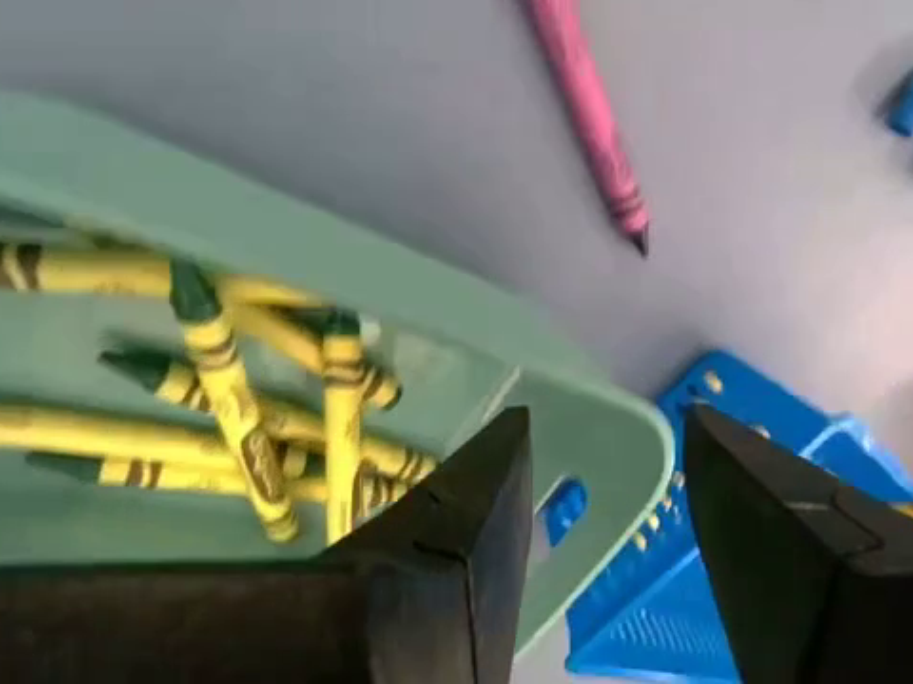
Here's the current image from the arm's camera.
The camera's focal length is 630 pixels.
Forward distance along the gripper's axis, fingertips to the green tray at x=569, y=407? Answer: 4.6 cm.
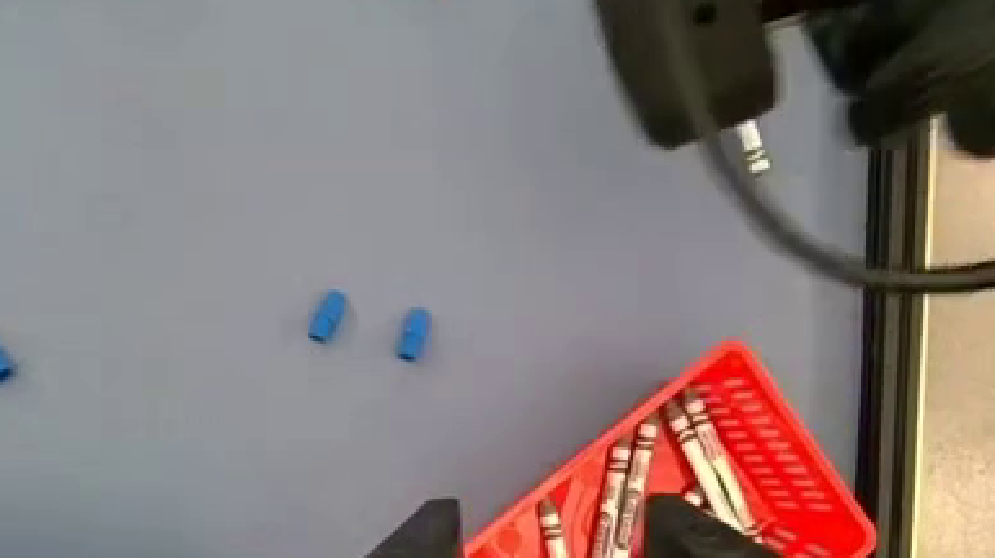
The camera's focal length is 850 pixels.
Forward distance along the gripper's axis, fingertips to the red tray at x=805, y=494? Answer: 24.7 cm.
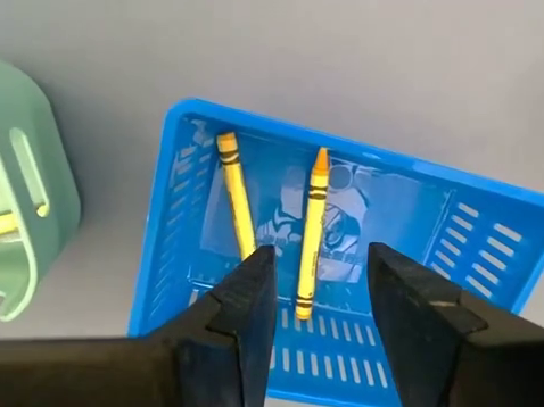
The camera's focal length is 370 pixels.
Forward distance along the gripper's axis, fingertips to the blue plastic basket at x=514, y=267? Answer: 3.7 cm.
